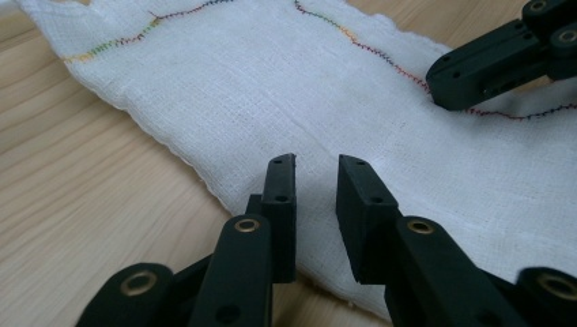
Now determine: the cloth at x=286, y=102 or the spot at x=393, y=260, which is farther from the camera?
cloth at x=286, y=102

Now determine: the spot at x=163, y=60 or the spot at x=539, y=237, which is farther from the camera?
spot at x=163, y=60

Now determine: the spot at x=370, y=149 or the spot at x=74, y=256, which is farther from the camera?
spot at x=370, y=149

What depth would a depth sensor at the camera report for the spot at x=246, y=112 (meters)? Just the number.
0.125

If you measured straight from the cloth at x=286, y=102 to the spot at x=393, y=260 with a ruler, what would you get (meters)? Just the number.
0.088

Would you say the spot at x=418, y=153 lies more than 0.25m from where the camera is?
no

